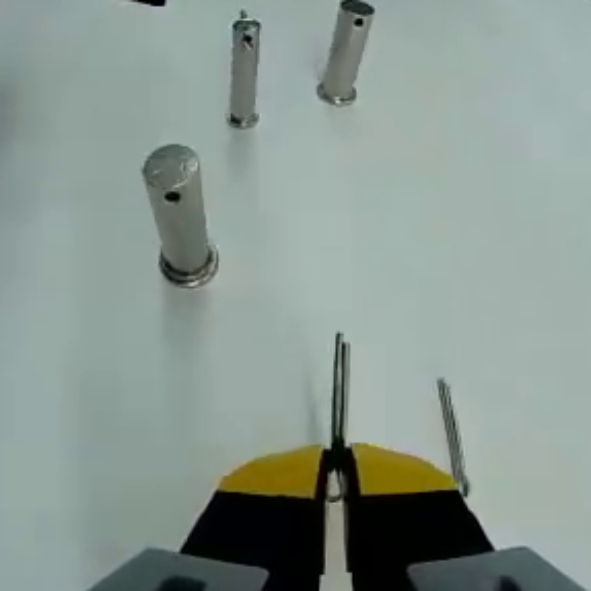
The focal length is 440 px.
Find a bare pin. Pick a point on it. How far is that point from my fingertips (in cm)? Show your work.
Where the fingertips would meet: pixel (328, 454), depth ≈ 12.5 cm
Bare pin: pixel (178, 215), depth ≈ 14.7 cm
Forward = object depth − fingertip depth = 14.7 − 12.5 = 2.2 cm
Right of the fingertips ≈ -5.2 cm
Down from the fingertips ≈ -7.6 cm
Straight-line distance = √(forward² + right² + down²) = √(2.2² + (-5.2)² + (-7.6)²) = 9.5 cm
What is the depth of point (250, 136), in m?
0.239
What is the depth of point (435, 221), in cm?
22.9
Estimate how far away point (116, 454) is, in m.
0.145
